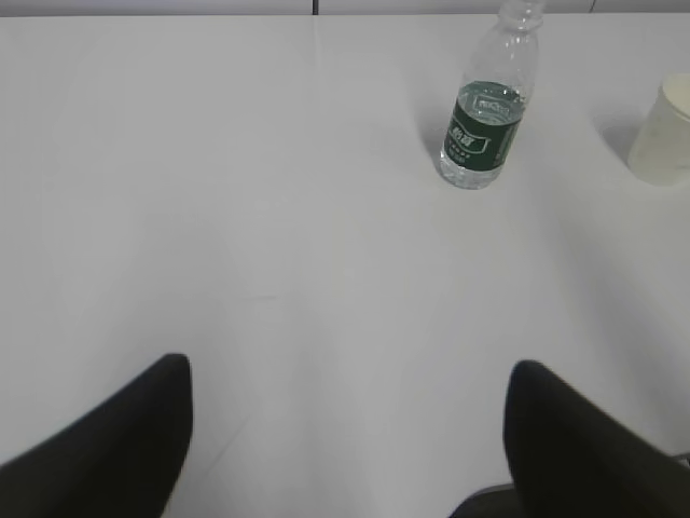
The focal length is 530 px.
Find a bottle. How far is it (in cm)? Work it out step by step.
Pixel: (494, 94)
Opposite edges: (463, 81), (528, 101)
Size in pixels = √((528 - 463)² + (101 - 81)²) = 68 px
True size ≈ 5.5 cm
Depth = focal length × true size / size in pixels = 530 × 5.5 / 68 = 42.9 cm
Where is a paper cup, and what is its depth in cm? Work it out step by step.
Pixel: (660, 153)
Opposite edges: (659, 90), (659, 185)
Size in pixels = 185 - 90 = 95 px
True size ≈ 9.4 cm
Depth = focal length × true size / size in pixels = 530 × 9.4 / 95 = 52.4 cm
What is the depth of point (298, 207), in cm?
47.5
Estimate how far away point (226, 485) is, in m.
0.32
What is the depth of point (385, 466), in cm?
33.8
